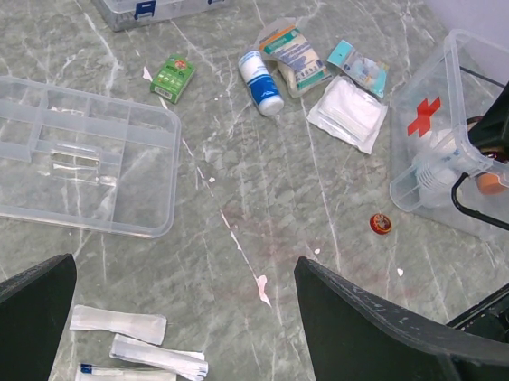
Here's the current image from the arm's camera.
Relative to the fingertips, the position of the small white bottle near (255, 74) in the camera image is higher.
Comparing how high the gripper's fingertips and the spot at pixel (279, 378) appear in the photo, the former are higher.
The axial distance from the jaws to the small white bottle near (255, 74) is 38 cm.
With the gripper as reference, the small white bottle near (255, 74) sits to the right.
